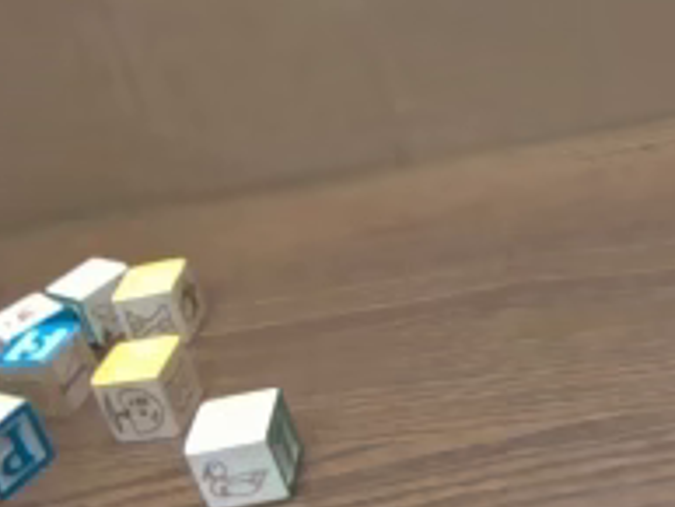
Prompt: Determine whether pixel column 470, row 470 is located at a distance greater than 70 centimetres from the camera.
Response: No

Prompt: Camera-to-pixel column 278, row 96 range? (Unit: cm)
Response: 66.5 centimetres

Prompt: Relative to the camera, is pixel column 169, row 344 farther off than pixel column 498, row 134?
Response: No

Prompt: Report the depth value at pixel column 96, row 351. (Unit: cm)
Response: 55.7 centimetres

Prompt: Has pixel column 232, row 43 got more than 28 centimetres of space between it and the camera?
Response: Yes

Prompt: Find the real distance, not the image one, between pixel column 169, row 344 and pixel column 96, row 351. (Unit: cm)
Response: 8.3 centimetres

Prompt: I want to know how far pixel column 470, row 470 is from pixel column 498, row 134. (Unit: cm)
Response: 28.1 centimetres

